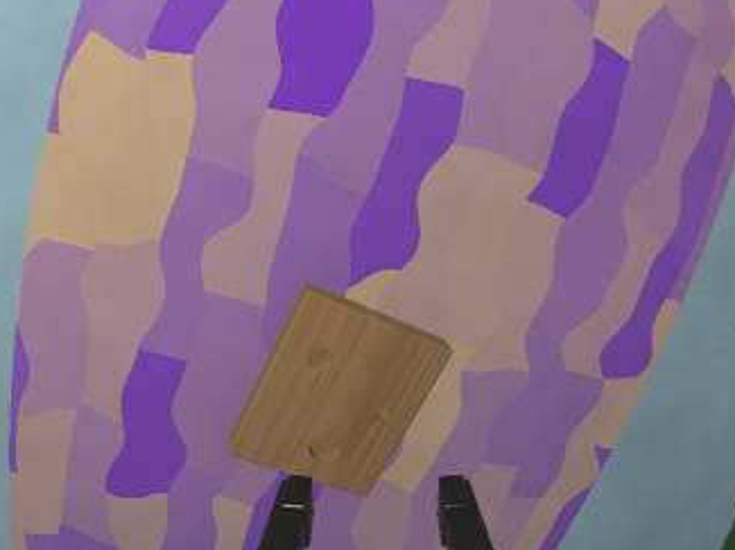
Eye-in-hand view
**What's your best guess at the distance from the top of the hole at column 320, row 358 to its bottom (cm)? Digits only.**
0.3

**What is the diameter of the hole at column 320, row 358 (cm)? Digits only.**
0.7

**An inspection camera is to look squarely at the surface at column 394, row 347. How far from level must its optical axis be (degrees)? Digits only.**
90

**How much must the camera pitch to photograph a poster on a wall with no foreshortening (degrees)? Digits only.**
69

